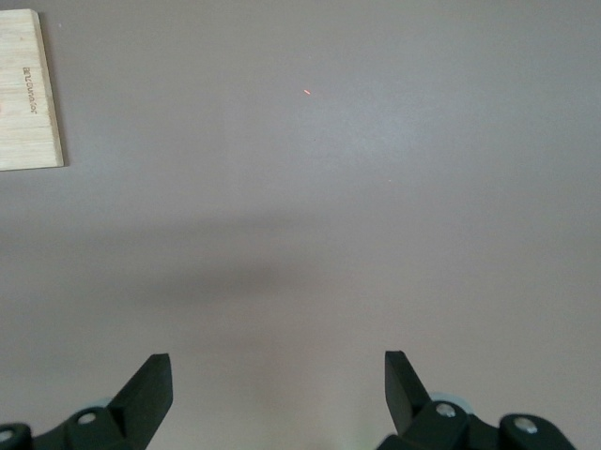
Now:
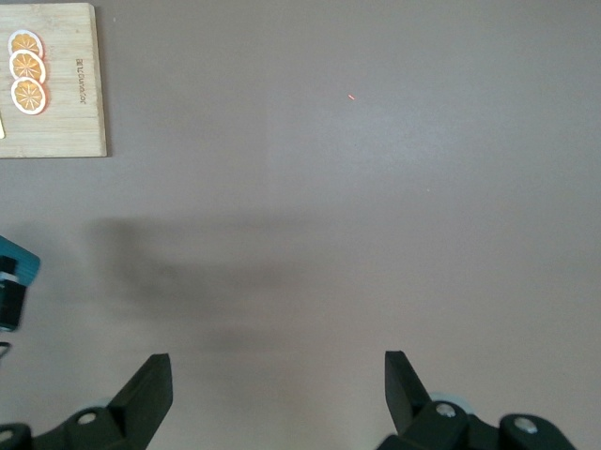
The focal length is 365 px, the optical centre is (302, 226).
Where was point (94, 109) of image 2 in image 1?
[46, 118]
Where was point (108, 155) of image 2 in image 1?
[65, 164]
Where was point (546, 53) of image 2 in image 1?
[495, 39]
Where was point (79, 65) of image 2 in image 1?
[26, 73]
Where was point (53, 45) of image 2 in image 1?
out of view
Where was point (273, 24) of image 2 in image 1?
[223, 23]
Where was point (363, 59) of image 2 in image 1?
[316, 53]
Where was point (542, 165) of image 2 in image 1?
[499, 149]
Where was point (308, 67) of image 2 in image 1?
[261, 64]
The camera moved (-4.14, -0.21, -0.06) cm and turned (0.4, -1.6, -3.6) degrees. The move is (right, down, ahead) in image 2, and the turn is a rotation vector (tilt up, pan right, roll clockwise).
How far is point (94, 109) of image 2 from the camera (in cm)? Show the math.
In image 1: (46, 118)
Lens distortion: small
Corrected for the turn = (46, 118) rotated by (-0.4, 1.6, 3.6) degrees = (68, 108)
Shift in x = 68 - 94 = -26 px
Pixels from centre = 68 - 302 = -234 px
Depth = (focal length · move right - pixels from centre · move ahead) / shift = (365 · (-4.14) - (-234) · (-0.06)) / (-26) = (-1511.1 - 14.04) / (-26) = -1525.14 / (-26) = 58.7 cm
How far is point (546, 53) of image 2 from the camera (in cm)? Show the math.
In image 1: (495, 39)
Lens distortion: small
Corrected for the turn = (495, 39) rotated by (-0.4, 1.6, 3.6) degrees = (519, 52)
Shift in x = 519 - 546 = -27 px
Pixels from centre = 519 - 302 = 217 px
Depth = (focal length · move right - pixels from centre · move ahead) / shift = (365 · (-4.14) - 217 · (-0.06)) / (-27) = (-1511.1 - (-13.02)) / (-27) = -1498.08 / (-27) = 55.5 cm
